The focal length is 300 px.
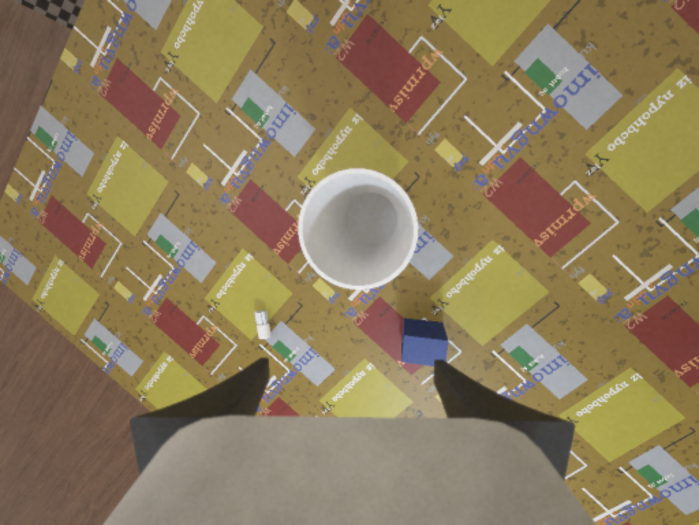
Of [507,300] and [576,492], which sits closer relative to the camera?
[507,300]

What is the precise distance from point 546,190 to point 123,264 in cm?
48.3

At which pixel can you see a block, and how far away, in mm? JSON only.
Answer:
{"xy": [423, 342], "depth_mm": 285}

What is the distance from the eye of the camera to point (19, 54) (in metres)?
1.345

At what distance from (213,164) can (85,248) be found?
21.5 centimetres

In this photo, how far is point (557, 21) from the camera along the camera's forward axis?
247mm

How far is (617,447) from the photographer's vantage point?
0.319 metres

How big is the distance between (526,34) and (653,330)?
29.7 cm

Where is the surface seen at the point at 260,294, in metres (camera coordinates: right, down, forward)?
(-0.106, 0.038, 0.352)

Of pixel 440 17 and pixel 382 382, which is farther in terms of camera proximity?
pixel 382 382

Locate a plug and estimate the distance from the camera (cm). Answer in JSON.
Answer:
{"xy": [262, 324], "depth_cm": 34.7}

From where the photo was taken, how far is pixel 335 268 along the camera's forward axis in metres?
0.239

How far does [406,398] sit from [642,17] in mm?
407

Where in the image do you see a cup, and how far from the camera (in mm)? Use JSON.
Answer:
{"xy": [358, 229], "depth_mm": 310}

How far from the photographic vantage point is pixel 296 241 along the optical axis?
32.9 centimetres

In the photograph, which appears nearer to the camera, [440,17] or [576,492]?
[440,17]

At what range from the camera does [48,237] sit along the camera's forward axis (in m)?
0.386

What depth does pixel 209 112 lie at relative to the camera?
1.030 feet

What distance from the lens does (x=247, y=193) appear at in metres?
0.327

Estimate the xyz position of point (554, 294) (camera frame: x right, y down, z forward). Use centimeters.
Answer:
(20.4, 3.2, 29.5)
